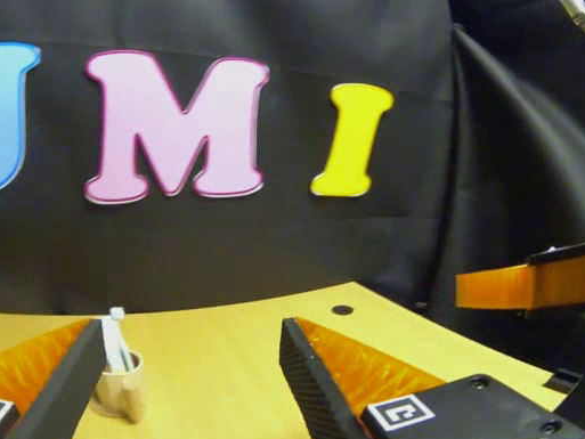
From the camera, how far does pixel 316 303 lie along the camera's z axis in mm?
857

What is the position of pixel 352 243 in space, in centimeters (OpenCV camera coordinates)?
(15.8, 7.3, 94.2)

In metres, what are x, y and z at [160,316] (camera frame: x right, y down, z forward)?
(-0.277, 0.253, 0.750)

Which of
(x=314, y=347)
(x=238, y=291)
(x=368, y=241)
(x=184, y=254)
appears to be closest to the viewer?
(x=314, y=347)

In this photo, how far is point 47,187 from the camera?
541 mm

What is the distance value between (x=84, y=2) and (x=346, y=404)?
723mm

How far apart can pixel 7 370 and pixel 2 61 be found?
626mm

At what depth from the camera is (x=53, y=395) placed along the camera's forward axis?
8.0 cm

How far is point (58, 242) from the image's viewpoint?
59.0 cm

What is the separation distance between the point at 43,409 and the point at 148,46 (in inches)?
26.37

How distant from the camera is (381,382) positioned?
108 mm

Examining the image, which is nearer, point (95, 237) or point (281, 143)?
point (95, 237)

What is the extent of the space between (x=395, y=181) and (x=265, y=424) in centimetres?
72.8

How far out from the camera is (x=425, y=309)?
1086 millimetres

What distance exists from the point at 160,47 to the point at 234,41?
15.3 cm

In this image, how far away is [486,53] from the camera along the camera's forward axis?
843mm

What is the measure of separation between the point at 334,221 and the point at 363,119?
286 millimetres

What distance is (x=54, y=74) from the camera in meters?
0.48

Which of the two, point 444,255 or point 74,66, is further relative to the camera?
point 444,255

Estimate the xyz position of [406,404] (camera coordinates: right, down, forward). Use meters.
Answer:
(0.035, 0.058, 0.086)

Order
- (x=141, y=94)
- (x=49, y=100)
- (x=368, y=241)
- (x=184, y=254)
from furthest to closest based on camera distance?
(x=368, y=241)
(x=184, y=254)
(x=141, y=94)
(x=49, y=100)

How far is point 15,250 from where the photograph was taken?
1.801ft

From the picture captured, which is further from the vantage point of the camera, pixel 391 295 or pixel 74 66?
pixel 391 295
